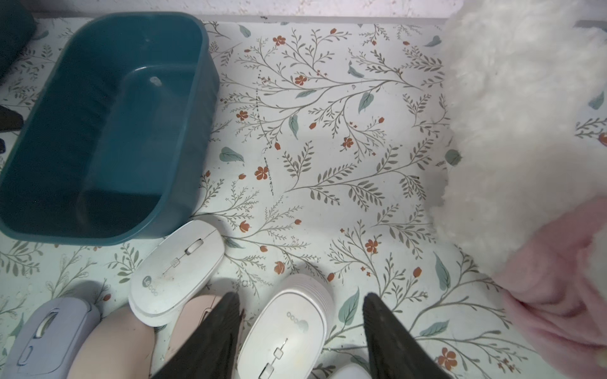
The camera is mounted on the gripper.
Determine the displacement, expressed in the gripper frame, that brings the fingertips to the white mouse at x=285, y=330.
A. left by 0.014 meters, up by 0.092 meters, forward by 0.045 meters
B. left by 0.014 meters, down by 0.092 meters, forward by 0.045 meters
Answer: B
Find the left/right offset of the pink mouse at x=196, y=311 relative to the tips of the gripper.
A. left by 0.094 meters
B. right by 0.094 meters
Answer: A
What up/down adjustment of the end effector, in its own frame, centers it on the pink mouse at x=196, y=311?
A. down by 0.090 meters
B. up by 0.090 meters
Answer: A
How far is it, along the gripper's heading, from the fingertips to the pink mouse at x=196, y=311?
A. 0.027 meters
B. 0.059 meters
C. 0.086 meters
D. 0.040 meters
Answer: B
